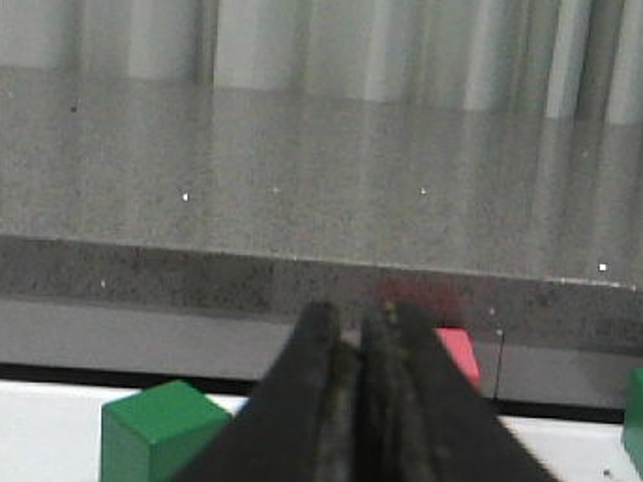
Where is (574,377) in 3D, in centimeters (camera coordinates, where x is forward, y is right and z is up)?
(59.9, 16.4, -8.8)

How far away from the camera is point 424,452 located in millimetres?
85

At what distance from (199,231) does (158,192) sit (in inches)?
3.78

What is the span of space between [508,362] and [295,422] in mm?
526

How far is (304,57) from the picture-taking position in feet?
3.961

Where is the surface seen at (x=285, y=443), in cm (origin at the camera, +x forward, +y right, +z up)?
(8.5, -0.3, -1.8)

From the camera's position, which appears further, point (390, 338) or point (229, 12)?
point (229, 12)

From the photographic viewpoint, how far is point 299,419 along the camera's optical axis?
0.090m

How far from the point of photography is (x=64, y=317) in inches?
23.59

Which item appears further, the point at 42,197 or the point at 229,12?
the point at 229,12

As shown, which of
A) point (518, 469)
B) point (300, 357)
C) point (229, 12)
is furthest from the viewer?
point (229, 12)

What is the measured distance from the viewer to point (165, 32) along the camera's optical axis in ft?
3.843

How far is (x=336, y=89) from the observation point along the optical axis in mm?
1209

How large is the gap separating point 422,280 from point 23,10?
797 millimetres

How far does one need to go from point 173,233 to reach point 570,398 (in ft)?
0.917

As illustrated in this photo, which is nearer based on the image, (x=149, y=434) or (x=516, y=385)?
(x=149, y=434)

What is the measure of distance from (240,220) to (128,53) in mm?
627

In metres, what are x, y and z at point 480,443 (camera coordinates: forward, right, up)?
(0.087, 0.015, -0.019)

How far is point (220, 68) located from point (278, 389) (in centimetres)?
112.1

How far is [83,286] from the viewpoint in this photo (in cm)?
59.0

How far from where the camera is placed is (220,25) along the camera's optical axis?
1171mm

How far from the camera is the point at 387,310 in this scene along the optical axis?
0.121m

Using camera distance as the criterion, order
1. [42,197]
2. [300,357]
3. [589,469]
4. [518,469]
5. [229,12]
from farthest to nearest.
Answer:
[229,12], [42,197], [589,469], [300,357], [518,469]
